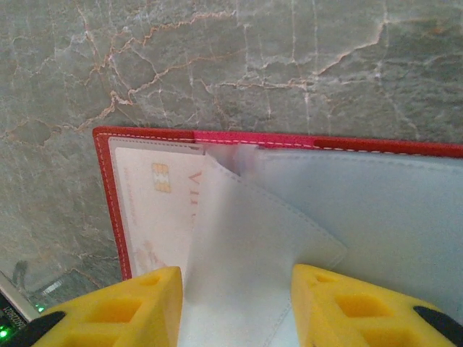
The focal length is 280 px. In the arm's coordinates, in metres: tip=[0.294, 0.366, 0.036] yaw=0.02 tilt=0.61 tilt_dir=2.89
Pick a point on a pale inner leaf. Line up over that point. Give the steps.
Pale inner leaf: at (254, 268)
Going straight down, the gripper lands at: (243, 269)
Error right in the picture ≈ 0.003 m
Error up in the picture ≈ 0.001 m
Picture right, in the arm's axes = (cos(yaw), sin(yaw)) = (cos(0.02), sin(0.02)) = (1.000, 0.020)
Picture up, in the arm's axes = (-sin(yaw), cos(yaw)) = (-0.020, 1.000)
Move = error right × picture right + error up × picture up = 0.003 × (1.000, 0.020) + 0.001 × (-0.020, 1.000) = (0.003, 0.001) m
Goal = tip + move = (0.294, 0.366) + (0.003, 0.001) = (0.297, 0.367) m
Distance to move = √(0.003² + 0.001²) = 0.003 m
Lined up already (within 0.02 m)? 0.003 < 0.02, so yes
